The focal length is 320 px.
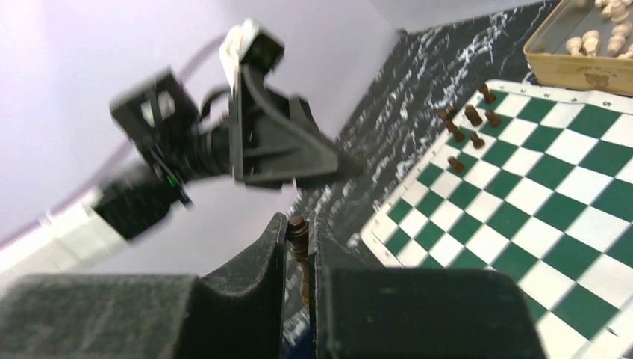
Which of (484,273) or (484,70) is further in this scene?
(484,70)

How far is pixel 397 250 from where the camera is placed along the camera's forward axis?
0.481 m

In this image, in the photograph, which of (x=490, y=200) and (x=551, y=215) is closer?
(x=551, y=215)

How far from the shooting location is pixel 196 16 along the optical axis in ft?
2.081

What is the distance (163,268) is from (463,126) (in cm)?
66.9

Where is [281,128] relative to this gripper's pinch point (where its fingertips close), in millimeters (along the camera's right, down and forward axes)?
(-22, -63, 118)

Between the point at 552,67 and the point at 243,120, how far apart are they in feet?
1.309

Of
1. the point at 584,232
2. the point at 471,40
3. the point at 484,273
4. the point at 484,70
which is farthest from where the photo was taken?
the point at 471,40

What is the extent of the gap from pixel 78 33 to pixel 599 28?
79.6 cm

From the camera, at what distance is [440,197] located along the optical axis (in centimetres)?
47.3

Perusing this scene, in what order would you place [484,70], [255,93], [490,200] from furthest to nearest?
[484,70]
[490,200]
[255,93]

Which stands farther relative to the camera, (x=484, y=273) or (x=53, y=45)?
(x=53, y=45)

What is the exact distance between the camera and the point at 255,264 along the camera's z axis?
8.5cm

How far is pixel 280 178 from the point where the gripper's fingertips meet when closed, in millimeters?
115

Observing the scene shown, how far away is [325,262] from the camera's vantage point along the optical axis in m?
0.086

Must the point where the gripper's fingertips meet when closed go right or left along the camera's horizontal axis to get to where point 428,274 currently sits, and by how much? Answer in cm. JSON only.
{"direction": "right", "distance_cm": 2.0}

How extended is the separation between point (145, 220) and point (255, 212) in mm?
465

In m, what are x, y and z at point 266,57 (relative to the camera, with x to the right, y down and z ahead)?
(-0.051, -0.126, 0.323)

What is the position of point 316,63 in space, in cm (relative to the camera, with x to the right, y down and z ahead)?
(-0.1, -28.7, 77.8)

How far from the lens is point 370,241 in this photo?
1.736 ft

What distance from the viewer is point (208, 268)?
765 millimetres

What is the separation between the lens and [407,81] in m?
0.696

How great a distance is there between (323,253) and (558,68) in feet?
1.509

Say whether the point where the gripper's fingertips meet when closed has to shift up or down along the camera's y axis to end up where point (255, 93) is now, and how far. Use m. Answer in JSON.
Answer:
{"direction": "up", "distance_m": 0.092}

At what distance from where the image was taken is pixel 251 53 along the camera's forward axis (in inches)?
12.19

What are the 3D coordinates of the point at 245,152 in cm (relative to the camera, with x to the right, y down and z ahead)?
(-5.9, -2.4, 26.5)

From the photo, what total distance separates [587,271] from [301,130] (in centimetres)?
30.3
